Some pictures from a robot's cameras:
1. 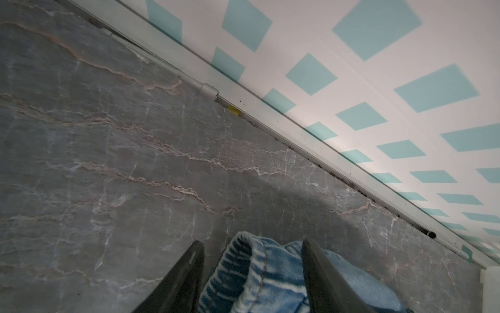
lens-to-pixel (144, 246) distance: 12cm
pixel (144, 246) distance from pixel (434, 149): 25cm
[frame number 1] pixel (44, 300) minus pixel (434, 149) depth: -6cm
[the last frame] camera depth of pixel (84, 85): 12cm
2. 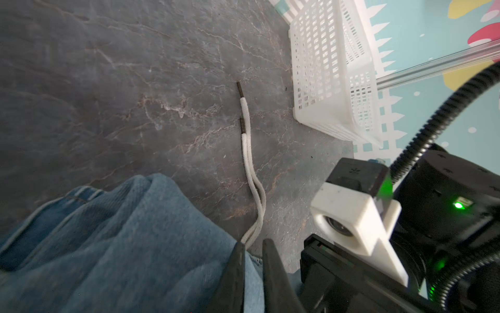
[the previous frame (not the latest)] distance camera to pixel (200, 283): 9cm
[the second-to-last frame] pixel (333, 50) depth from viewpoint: 12cm
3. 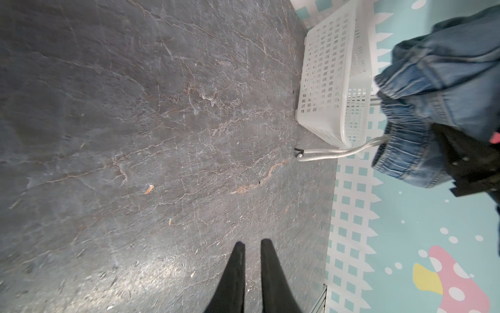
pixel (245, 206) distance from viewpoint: 27cm
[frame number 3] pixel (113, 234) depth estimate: 14cm
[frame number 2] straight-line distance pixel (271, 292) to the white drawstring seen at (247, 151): 14cm
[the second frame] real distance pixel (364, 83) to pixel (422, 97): 23cm
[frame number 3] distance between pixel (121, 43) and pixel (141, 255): 17cm
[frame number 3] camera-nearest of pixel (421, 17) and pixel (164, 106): Pixel (164, 106)
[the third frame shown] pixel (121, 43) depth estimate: 14cm
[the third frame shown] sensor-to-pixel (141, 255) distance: 16cm
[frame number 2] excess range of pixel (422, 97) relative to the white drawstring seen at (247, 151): 37cm
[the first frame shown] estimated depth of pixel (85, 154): 11cm
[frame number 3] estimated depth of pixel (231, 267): 7cm
